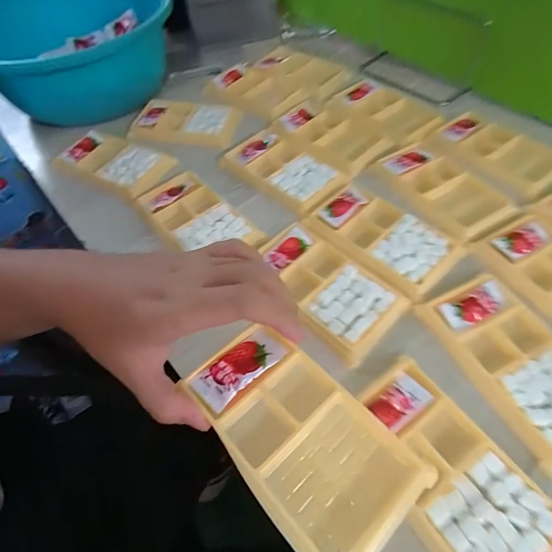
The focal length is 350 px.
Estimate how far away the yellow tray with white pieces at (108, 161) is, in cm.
42.1
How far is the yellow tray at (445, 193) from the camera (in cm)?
36.9
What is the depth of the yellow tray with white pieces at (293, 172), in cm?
40.0
